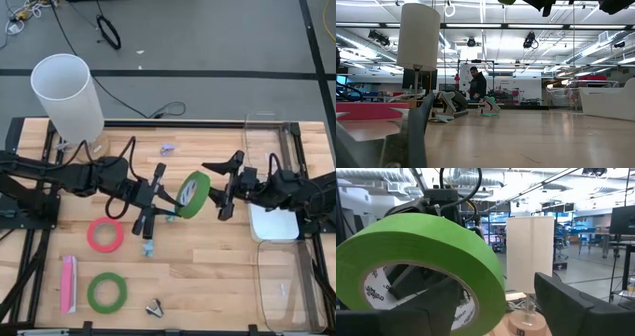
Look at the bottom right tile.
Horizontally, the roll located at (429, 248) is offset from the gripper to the left.
